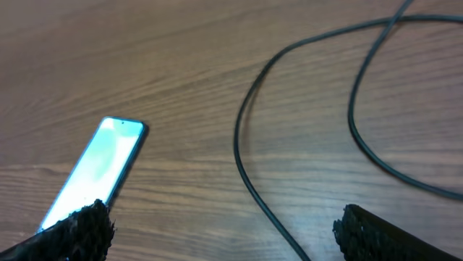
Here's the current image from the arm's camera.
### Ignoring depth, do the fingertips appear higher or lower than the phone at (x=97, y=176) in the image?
Lower.

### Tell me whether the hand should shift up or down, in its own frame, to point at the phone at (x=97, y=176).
down

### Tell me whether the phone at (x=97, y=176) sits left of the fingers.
Yes.

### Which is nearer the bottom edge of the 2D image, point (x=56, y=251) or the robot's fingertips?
Point (x=56, y=251).

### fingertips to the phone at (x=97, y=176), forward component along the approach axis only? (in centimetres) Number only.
14.2

